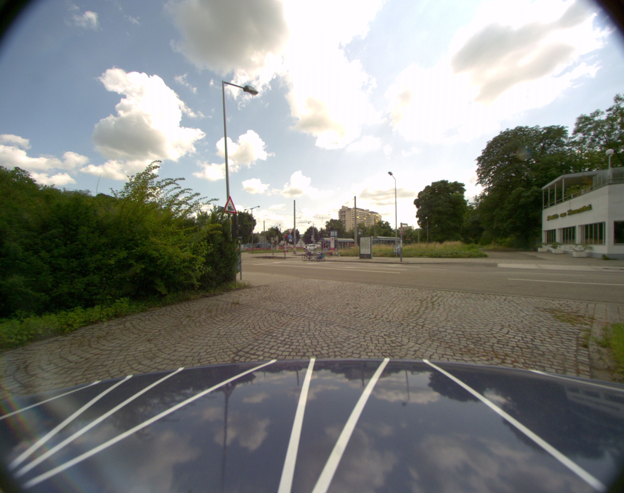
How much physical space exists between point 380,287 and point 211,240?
665 cm

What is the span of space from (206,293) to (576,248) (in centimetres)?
2553

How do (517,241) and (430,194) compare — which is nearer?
(517,241)

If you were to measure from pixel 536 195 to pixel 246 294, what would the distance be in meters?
34.7

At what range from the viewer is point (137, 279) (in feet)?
19.0

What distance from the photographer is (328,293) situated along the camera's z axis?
7.76m

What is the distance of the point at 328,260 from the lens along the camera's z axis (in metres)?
25.4

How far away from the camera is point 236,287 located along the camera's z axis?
8443 millimetres

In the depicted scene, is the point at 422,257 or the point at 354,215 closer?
the point at 422,257

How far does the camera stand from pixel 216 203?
25.1ft

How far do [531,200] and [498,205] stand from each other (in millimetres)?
6158

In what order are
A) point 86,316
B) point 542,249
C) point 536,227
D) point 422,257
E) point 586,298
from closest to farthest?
point 86,316
point 586,298
point 422,257
point 542,249
point 536,227

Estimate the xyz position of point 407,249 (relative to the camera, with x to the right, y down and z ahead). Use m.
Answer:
(13.16, 0.02, 30.60)

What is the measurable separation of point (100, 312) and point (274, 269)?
10170mm

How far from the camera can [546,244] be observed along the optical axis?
24837mm

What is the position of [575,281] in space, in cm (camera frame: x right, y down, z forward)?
(1121, 139, 936)

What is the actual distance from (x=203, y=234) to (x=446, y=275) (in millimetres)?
11575

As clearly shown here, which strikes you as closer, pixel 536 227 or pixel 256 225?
pixel 536 227

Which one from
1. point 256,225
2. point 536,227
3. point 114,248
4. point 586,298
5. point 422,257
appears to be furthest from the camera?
point 256,225

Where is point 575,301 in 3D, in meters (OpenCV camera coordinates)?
(7.48, 1.49, 6.25)

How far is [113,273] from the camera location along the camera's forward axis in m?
5.37

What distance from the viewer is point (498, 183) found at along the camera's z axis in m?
32.8

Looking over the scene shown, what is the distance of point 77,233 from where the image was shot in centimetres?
477
